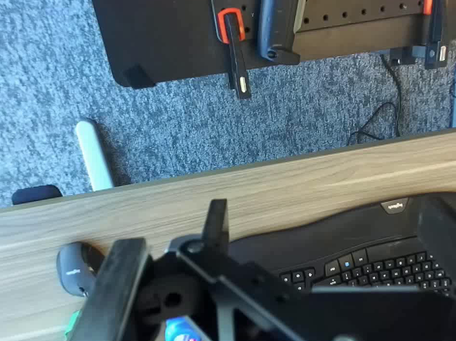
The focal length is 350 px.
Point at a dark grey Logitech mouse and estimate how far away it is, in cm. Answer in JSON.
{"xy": [80, 257], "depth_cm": 52.5}
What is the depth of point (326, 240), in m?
0.580
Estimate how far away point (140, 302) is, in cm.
9.8
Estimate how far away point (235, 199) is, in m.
0.553
